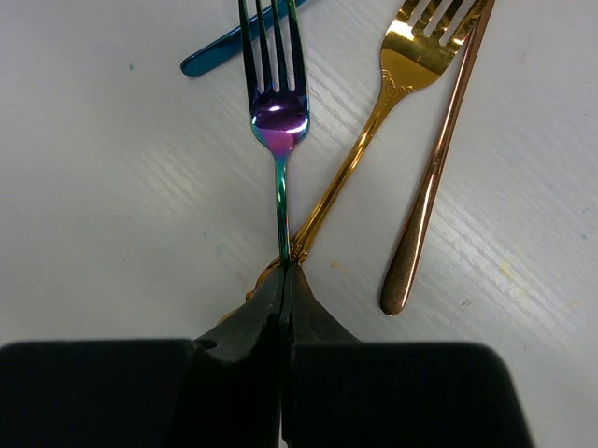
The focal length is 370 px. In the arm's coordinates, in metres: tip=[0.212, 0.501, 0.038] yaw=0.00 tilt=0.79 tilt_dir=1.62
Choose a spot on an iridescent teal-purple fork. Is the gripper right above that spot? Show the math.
Iridescent teal-purple fork: pixel (278, 109)
Spot straight below the gripper: (289, 271)
Error right in the image ≈ -0.002 m
Error up in the image ≈ 0.064 m
Image right, in the arm's axes = (cos(yaw), sin(yaw)) = (cos(0.00), sin(0.00)) = (1.000, 0.000)
Image up, in the arm's axes = (-sin(yaw), cos(yaw)) = (0.000, 1.000)
Move = error right · image right + error up · image up = -0.002 · (1.000, 0.000) + 0.064 · (0.000, 1.000) = (-0.002, 0.064) m
New position = tip + move = (0.212, 0.501) + (-0.002, 0.064) = (0.210, 0.565) m
Length of the move = √((-0.002)² + 0.064²) = 0.064 m
Lined up (within 0.02 m)? 0.064 ≥ 0.02, so no
